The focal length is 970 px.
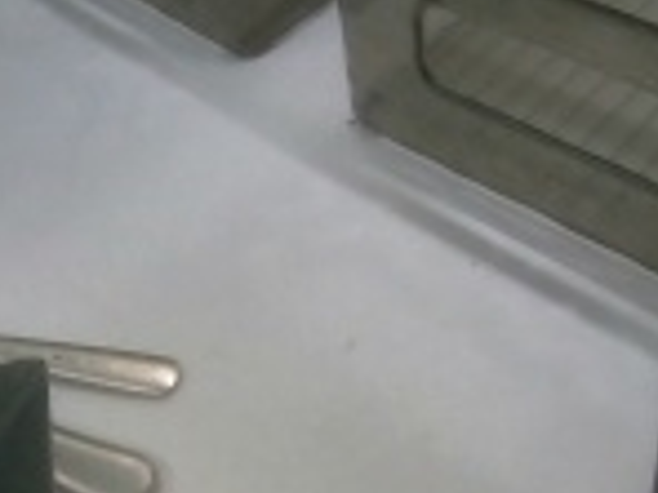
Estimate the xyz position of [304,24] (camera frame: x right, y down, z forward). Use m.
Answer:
(-0.010, -0.080, 0.364)

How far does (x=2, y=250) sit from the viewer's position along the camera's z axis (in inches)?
12.09

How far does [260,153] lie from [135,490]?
12.6 cm

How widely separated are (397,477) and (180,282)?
0.304 ft

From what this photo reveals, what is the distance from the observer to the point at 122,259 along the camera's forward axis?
0.979ft

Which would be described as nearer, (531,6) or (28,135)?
(531,6)

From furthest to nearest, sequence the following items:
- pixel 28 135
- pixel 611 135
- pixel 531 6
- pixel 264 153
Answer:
pixel 28 135
pixel 264 153
pixel 611 135
pixel 531 6

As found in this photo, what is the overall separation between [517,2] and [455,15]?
38 mm

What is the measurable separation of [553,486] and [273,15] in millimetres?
197

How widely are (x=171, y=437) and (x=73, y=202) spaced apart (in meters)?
0.101

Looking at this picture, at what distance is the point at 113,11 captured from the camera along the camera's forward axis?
38.4cm

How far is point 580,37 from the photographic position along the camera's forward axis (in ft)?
0.766

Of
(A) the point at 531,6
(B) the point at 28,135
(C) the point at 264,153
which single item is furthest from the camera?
(B) the point at 28,135

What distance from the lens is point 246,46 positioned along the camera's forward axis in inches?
13.80

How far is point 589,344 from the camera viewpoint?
259 millimetres

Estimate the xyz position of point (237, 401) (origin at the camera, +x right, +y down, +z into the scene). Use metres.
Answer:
(-0.025, 0.042, 0.259)

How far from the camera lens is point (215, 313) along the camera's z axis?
0.919ft

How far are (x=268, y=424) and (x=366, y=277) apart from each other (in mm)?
55

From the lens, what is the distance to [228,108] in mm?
339

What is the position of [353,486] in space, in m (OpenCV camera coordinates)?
(0.006, 0.060, 0.239)

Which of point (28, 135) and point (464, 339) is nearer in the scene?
point (464, 339)

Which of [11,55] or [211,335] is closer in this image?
[211,335]

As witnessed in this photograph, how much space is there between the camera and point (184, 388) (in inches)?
10.38
